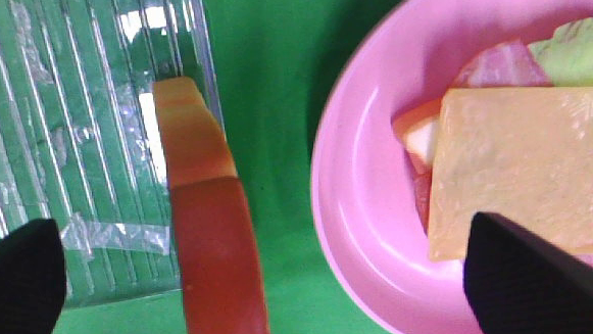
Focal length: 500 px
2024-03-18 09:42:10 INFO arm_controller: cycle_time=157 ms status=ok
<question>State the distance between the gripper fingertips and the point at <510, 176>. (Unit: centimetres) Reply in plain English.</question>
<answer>Around 15.2 centimeters, I'd say.</answer>
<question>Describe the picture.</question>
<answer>Two dark gripper fingers reach in over a green surface with a clear ridged object, a long orange-red object, and a pink plate holding a flat tan square and other colorful items.</answer>
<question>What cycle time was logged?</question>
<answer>The logged cycle time was 157 ms.</answer>
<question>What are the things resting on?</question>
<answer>A green surface</answer>
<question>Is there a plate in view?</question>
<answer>Yes, there is a pink plate on the right.</answer>
